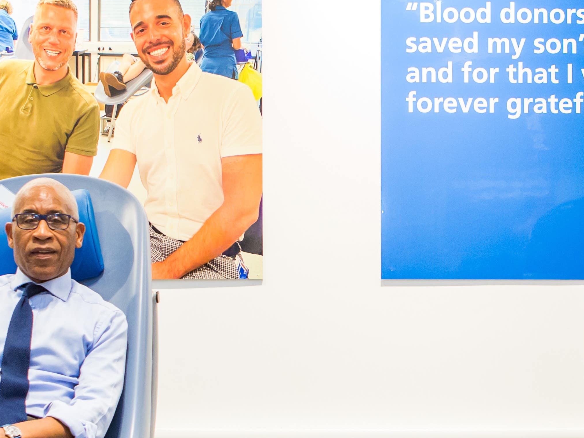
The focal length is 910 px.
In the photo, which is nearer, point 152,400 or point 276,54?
point 152,400

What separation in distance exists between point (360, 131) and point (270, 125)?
0.93 ft

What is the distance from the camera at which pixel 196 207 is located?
2.85m

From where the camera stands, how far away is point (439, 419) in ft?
9.35

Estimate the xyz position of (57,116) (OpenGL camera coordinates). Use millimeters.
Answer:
(-722, 320, -2891)

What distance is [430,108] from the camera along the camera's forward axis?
283cm

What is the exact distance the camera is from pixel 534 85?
280 cm

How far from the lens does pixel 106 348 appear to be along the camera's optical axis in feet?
6.80

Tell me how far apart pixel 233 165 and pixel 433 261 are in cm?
69

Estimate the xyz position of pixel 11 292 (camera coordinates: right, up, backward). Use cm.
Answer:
(-65, -17, -218)

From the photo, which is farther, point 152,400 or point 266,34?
point 266,34

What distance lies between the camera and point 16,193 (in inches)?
92.1

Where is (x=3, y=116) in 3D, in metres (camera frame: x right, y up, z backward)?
(-0.89, 0.32, -2.91)

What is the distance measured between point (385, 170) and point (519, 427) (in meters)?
0.92

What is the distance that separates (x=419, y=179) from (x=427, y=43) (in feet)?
1.40

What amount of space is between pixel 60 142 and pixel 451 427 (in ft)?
4.97

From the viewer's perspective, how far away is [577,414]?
283 centimetres

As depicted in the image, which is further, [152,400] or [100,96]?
[100,96]

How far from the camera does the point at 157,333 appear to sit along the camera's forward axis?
240 centimetres

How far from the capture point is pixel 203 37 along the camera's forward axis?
2848 mm

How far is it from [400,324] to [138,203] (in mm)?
1004
